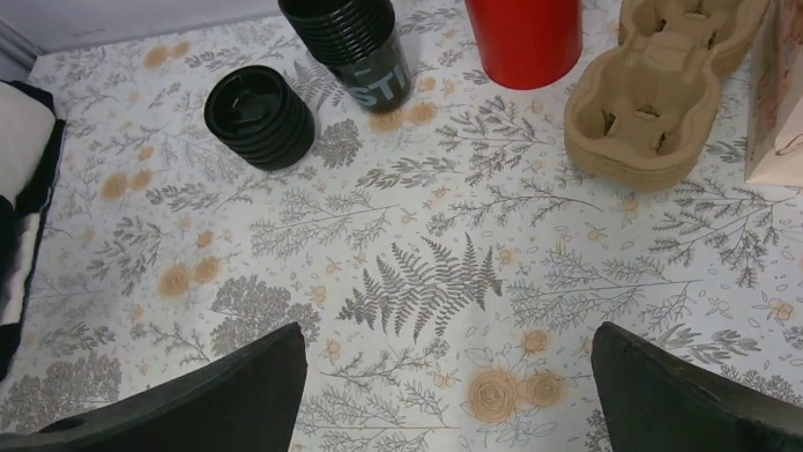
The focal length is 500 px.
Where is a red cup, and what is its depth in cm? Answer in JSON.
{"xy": [526, 21], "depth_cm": 43.1}
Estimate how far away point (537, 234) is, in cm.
45.0
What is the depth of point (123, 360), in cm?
51.8
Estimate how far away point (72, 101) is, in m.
0.696
